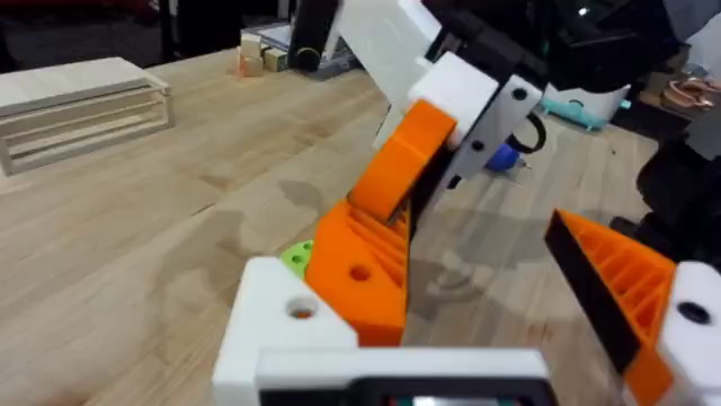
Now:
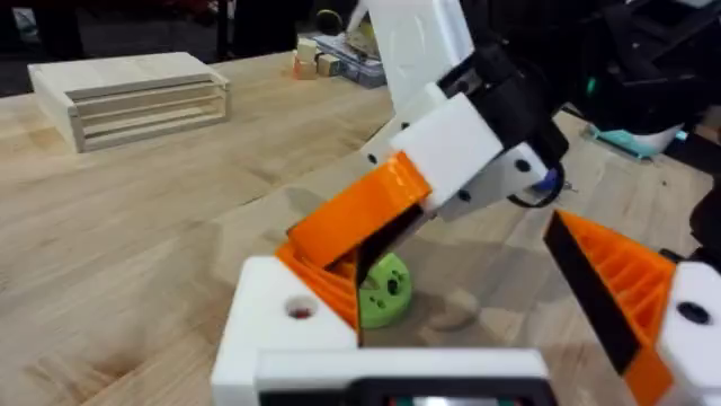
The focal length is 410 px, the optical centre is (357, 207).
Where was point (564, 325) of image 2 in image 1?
[529, 299]
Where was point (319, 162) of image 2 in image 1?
[272, 162]
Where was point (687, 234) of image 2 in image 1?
[638, 199]
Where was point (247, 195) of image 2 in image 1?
[198, 204]
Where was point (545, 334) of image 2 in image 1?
[510, 313]
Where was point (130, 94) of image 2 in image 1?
[59, 106]
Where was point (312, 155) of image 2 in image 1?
[265, 154]
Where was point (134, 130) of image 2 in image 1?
[68, 145]
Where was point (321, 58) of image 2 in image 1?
[267, 53]
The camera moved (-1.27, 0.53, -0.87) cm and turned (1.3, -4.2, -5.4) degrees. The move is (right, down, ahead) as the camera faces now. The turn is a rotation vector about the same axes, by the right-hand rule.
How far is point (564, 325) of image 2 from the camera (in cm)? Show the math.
In image 1: (529, 299)
Lens distortion: small
With the camera's turn undone = (529, 299) rotated by (-1.3, 4.2, 5.4) degrees = (556, 330)
Shift in x = 556 − 564 = -8 px, too small to triangulate
Depth ≈ 38.7 cm
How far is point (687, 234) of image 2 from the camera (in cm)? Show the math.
In image 1: (638, 199)
Lens distortion: small
With the camera's turn undone = (638, 199) rotated by (-1.3, 4.2, 5.4) degrees = (684, 238)
Shift in y = 238 − 234 = 4 px, too small to triangulate
Depth ≈ 57.9 cm
